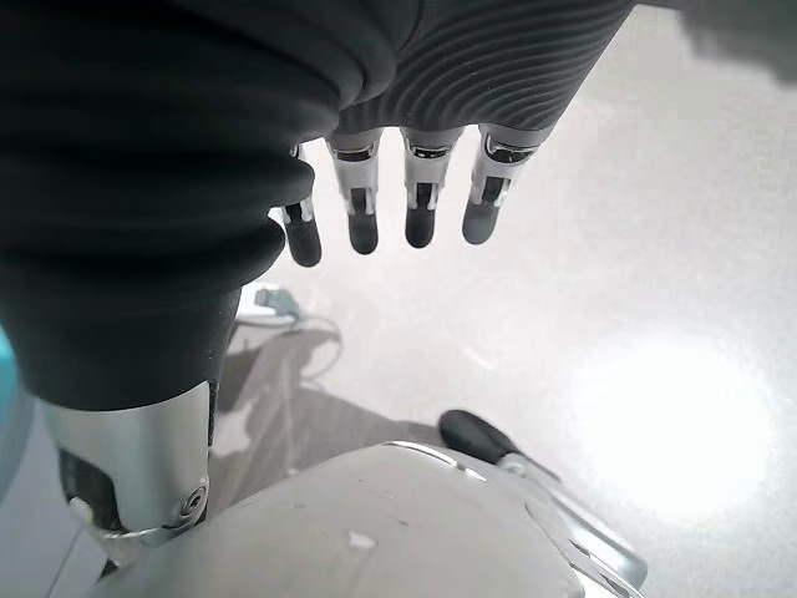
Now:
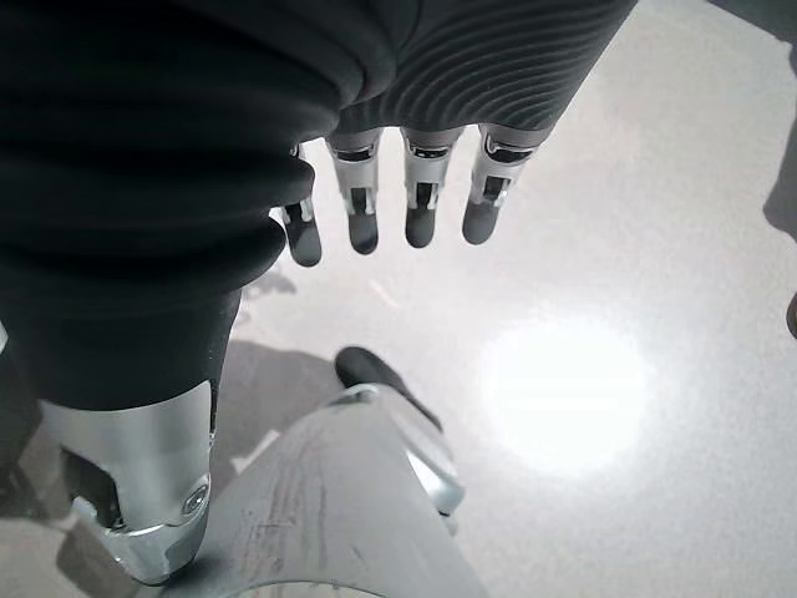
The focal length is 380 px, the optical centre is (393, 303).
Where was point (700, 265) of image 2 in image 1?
out of view
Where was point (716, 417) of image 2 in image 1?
out of view
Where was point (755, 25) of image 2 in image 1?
out of view
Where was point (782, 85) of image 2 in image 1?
out of view
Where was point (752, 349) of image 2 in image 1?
out of view
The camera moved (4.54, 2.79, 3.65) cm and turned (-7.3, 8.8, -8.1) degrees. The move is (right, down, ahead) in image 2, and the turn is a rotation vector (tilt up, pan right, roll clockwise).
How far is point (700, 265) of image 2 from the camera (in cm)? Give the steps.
Same point in image 1: out of view, so can't triangulate
Estimated depth ≈ 55.4 cm
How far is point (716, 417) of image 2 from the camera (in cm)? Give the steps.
Same point in image 1: out of view, so can't triangulate
Estimated depth ≈ 53.9 cm
